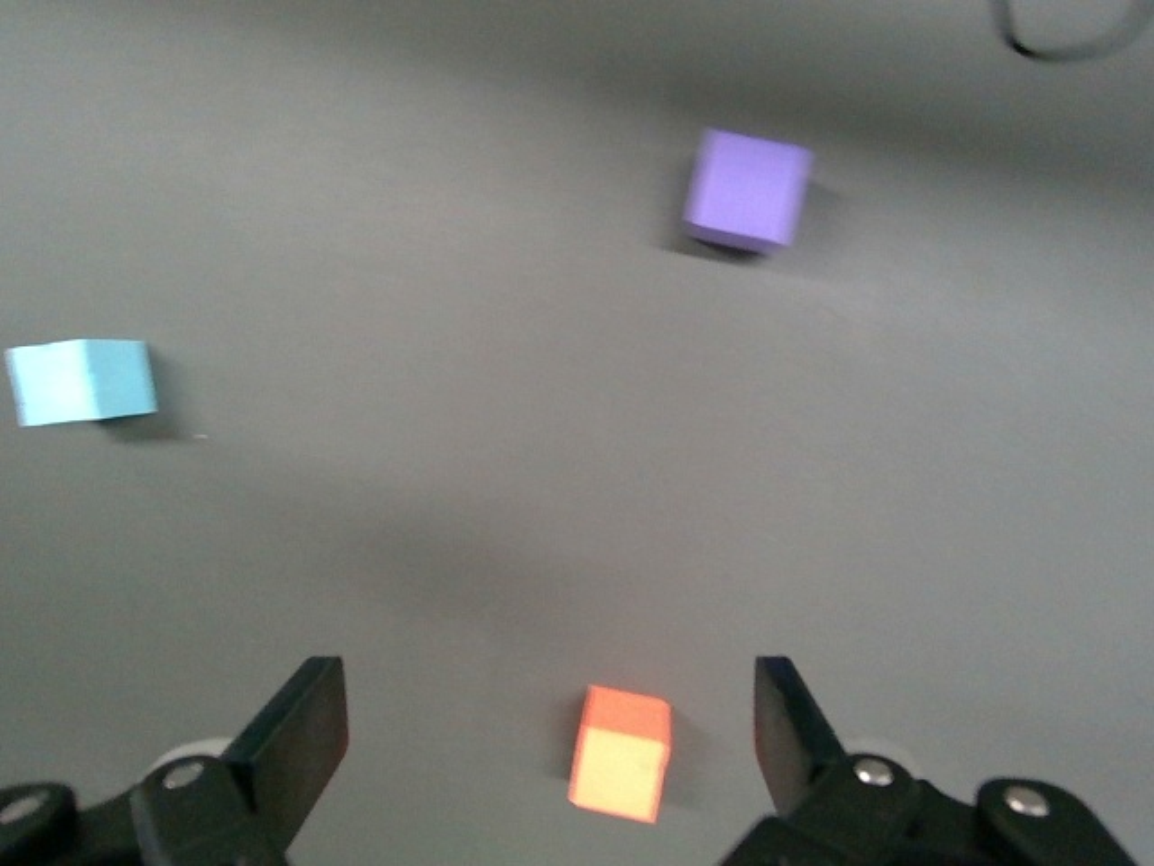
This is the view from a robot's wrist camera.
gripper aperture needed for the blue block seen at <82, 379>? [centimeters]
6.1 cm

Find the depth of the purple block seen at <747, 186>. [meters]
0.447 m

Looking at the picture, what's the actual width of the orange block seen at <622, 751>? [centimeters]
6.7 cm

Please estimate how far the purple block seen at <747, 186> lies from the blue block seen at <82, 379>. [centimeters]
49.2 cm

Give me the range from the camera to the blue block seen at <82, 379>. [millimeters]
508 mm

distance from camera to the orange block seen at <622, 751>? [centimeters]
49.8 cm

